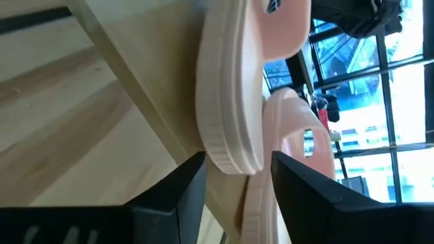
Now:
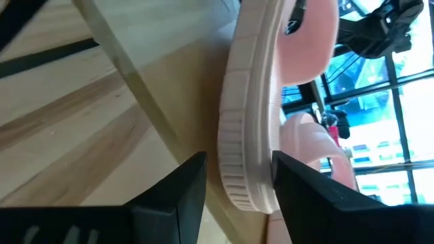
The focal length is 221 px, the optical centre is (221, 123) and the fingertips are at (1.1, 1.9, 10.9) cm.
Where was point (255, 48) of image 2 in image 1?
[228, 14]
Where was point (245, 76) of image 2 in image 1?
[219, 42]
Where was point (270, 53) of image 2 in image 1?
[242, 17]
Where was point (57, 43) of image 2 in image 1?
[28, 10]
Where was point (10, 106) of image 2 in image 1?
out of view
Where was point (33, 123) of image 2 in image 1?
[6, 93]
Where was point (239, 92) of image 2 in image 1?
[214, 58]
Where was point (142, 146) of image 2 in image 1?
[126, 122]
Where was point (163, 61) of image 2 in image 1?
[134, 23]
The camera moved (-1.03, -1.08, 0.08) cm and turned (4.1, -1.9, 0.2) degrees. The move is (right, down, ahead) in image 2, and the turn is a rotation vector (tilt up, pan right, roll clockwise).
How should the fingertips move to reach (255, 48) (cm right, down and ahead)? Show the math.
Same point in image 1: (228, 14)
Lens distortion: small
Without the rotation = (228, 14) rotated by (-4.1, 1.9, -0.2) degrees = (235, 33)
Shift in x = 235 - 255 = -20 px
Pixels from centre = 235 - 221 = 14 px
Depth = (focal length * move right - pixels from centre * move ahead) / shift = (221 * (-1.03) - 14 * 0.08) / (-20) = (-227.63 - 1.12) / (-20) = -228.75 / (-20) = 11.4 cm
Right of the camera = (x - centre x) * depth / focal length = (255 - 221) * 11.4 / 221 = 1.8 cm
Down from the camera = (y - centre y) * depth / focal length = (48 - 123) * 11.4 / 221 = -3.9 cm
Offset = (right, down, depth) - fingertips = (1.8, -3.9, 11.4) - (1.1, 1.9, 10.9) = (0.7, -5.8, 0.5) cm
Is that point where the fingertips would close? no
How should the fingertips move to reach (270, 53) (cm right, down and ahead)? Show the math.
Same point in image 1: (242, 17)
Lens distortion: small
Without the rotation = (242, 17) rotated by (-4.1, 1.9, -0.2) degrees = (248, 35)
Shift in x = 248 - 270 = -22 px
Pixels from centre = 248 - 221 = 27 px
Depth = (focal length * move right - pixels from centre * move ahead) / shift = (221 * (-1.03) - 27 * 0.08) / (-22) = (-227.63 - 2.16) / (-22) = -229.79 / (-22) = 10.4 cm
Right of the camera = (x - centre x) * depth / focal length = (270 - 221) * 10.4 / 221 = 2.3 cm
Down from the camera = (y - centre y) * depth / focal length = (53 - 123) * 10.4 / 221 = -3.3 cm
Offset = (right, down, depth) - fingertips = (2.3, -3.3, 10.4) - (1.1, 1.9, 10.9) = (1.2, -5.2, -0.5) cm
Is that point where the fingertips would close? no
